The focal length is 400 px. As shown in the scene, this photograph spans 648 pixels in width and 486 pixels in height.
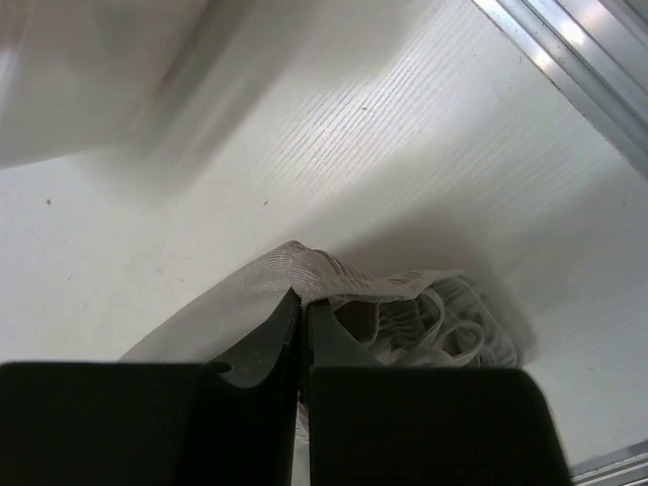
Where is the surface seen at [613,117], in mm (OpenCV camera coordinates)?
(158, -72, 215)

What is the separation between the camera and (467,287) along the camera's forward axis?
261mm

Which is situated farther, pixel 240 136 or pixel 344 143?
pixel 240 136

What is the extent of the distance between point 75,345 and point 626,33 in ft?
1.913

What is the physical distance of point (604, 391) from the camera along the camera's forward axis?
26.0cm

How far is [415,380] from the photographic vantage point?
0.108 feet

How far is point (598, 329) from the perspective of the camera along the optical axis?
250 millimetres

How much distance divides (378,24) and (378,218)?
0.406 feet

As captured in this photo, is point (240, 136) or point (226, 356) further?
point (240, 136)

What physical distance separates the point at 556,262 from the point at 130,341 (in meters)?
0.418

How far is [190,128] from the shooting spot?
12.60 inches

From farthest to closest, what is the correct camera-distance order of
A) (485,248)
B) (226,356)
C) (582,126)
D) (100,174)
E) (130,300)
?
(130,300)
(100,174)
(485,248)
(582,126)
(226,356)

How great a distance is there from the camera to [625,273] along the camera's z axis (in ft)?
0.771

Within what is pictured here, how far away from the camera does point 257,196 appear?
0.316 m

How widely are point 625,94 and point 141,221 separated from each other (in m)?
0.376

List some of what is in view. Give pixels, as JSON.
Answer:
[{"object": "trousers", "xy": [305, 265]}]

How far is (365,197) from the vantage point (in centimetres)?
28.3

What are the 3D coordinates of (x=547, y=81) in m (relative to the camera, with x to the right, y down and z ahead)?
(0.125, -0.094, 0.221)
